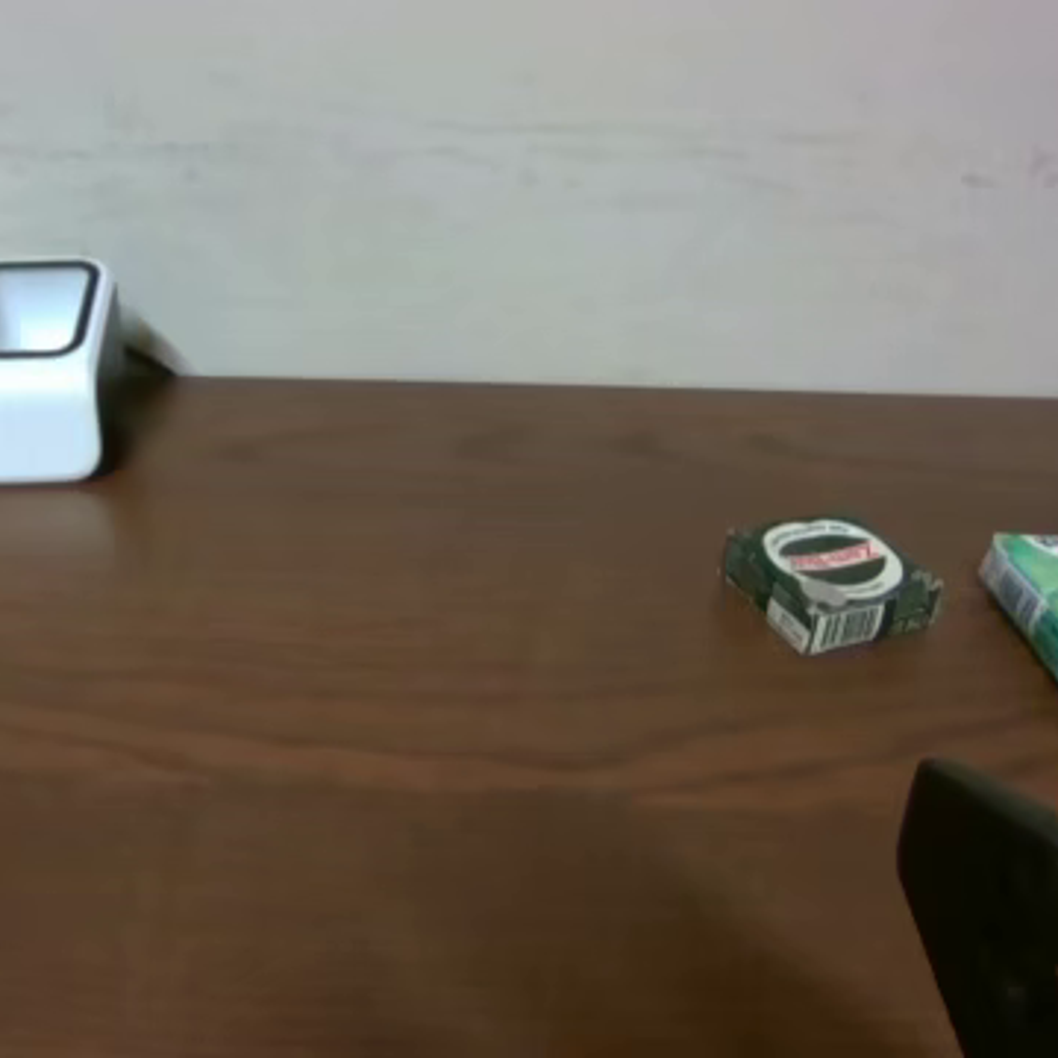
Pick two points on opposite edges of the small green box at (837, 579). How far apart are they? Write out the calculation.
True span ~ 6.6 cm
Edge pixels: (749, 596), (914, 565)
Apparent span = sqrt((914 - 749)**2 + (596 - 565)**2) = 168 px
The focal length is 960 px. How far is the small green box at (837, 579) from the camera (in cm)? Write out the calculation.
Depth = focal length * true span / apparent span = 960 * 6.6 / 168 = 37.7 cm
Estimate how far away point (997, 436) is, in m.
0.547
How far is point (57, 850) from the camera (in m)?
0.301
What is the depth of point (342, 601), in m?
0.412
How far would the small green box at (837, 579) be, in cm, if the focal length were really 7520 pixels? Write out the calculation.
Depth = focal length * true span / apparent span = 7520 * 6.6 / 168 = 295.4 cm
